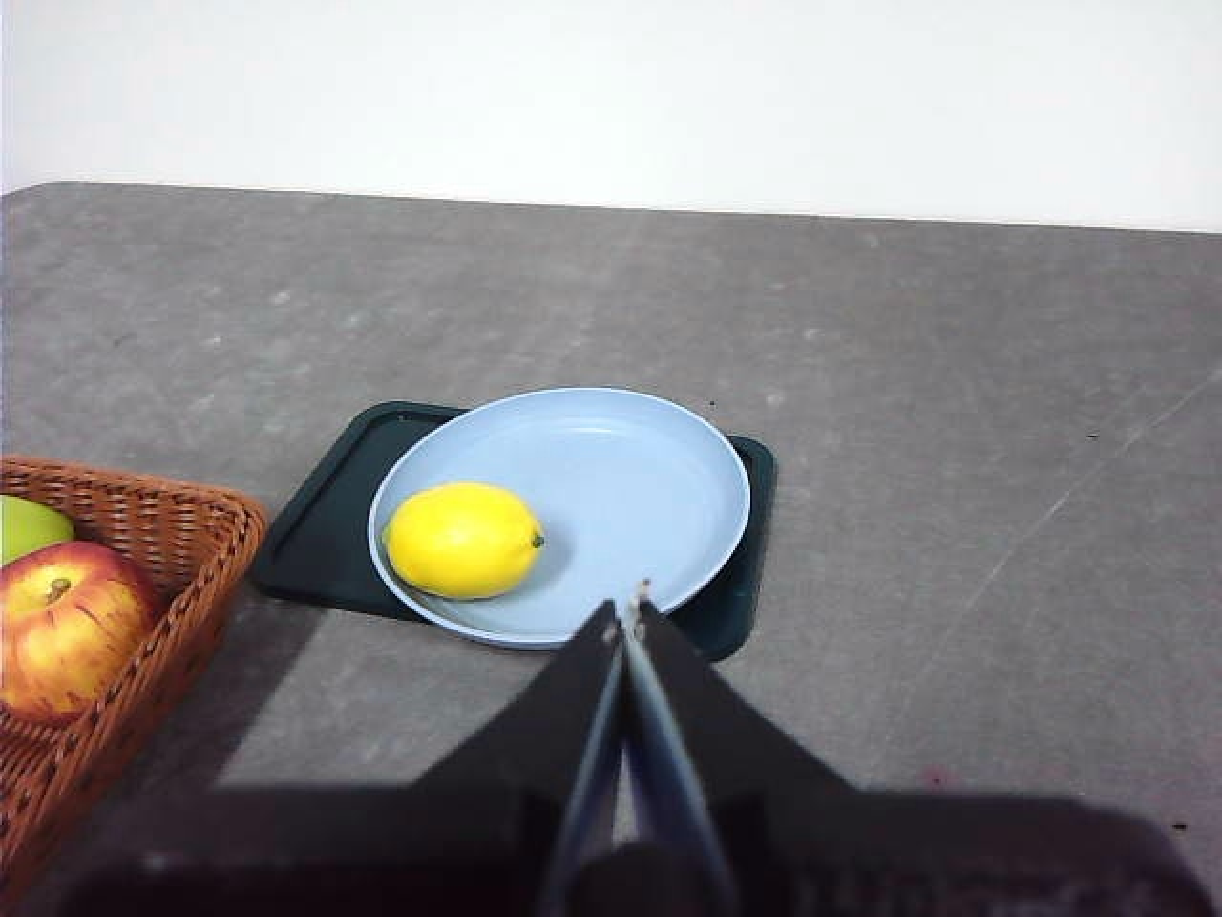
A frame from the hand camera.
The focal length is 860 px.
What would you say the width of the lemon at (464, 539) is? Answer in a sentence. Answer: For the lemon at (464, 539), the width is 7.6 cm.
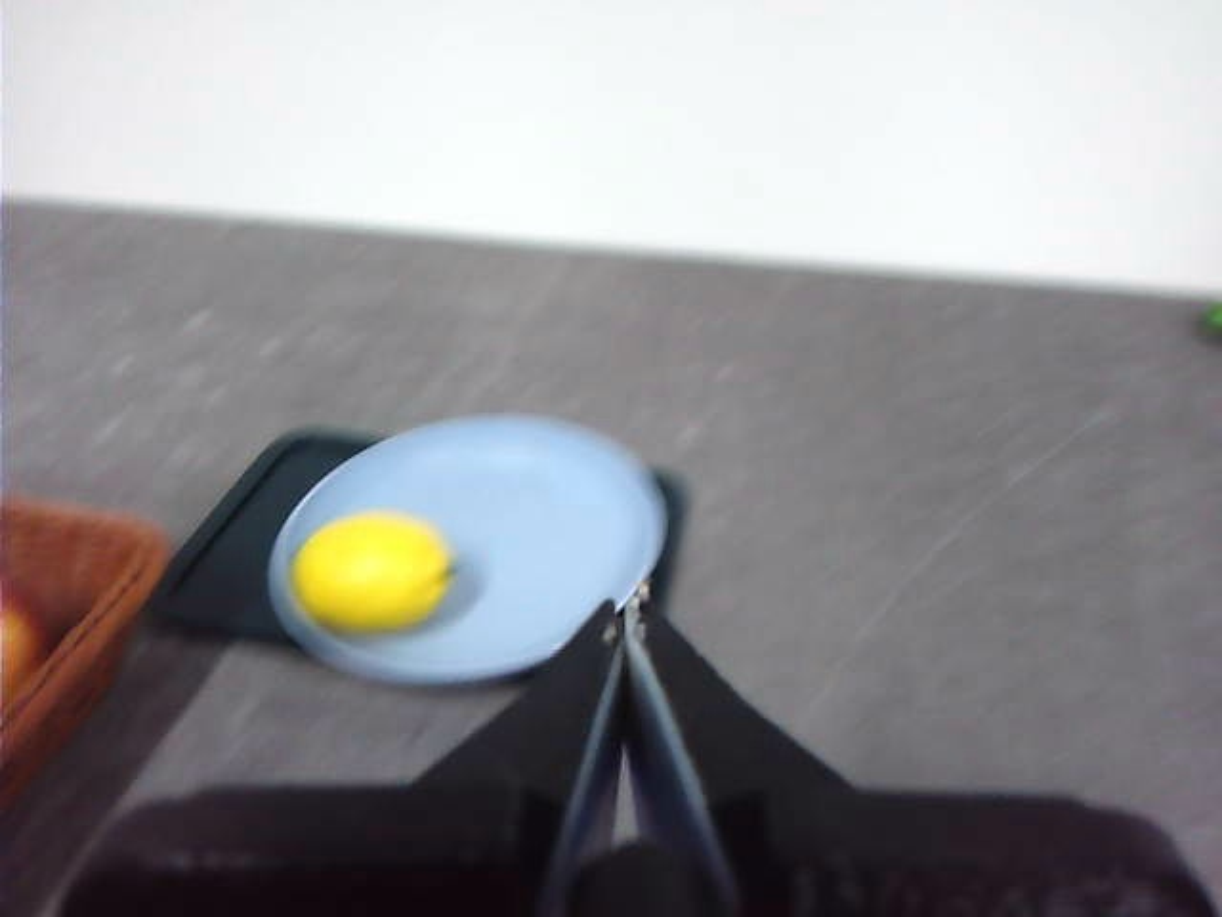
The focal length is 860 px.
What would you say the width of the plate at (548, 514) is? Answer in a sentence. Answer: For the plate at (548, 514), the width is 20.2 cm.
